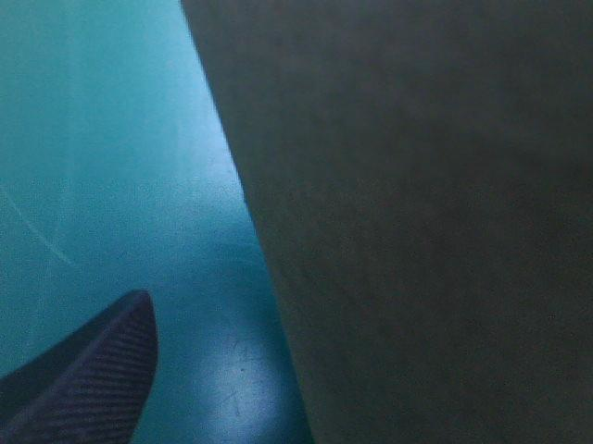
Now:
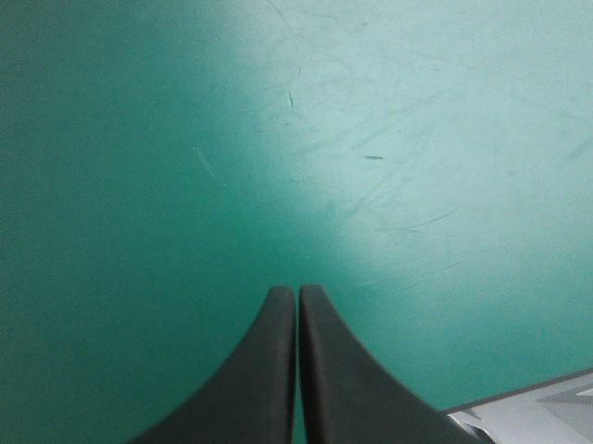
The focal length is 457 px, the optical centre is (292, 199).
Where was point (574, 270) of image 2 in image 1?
out of view
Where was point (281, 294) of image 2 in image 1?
on the gripper
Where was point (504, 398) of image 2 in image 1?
out of view
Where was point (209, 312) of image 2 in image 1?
out of view
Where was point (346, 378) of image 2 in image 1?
on the gripper
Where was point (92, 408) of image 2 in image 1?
out of view
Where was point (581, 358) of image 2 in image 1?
out of view
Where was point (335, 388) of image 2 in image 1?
on the gripper
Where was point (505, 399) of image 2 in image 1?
out of view
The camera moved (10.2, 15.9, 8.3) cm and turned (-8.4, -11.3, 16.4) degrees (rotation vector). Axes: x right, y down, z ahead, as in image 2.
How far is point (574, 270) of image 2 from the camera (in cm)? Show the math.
Match in image 1: out of view, so can't triangulate
Depth ~ 22.5 cm
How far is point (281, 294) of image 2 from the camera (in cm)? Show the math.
Match in image 1: it moves with the camera, so can't triangulate
Depth ~ 11.0 cm
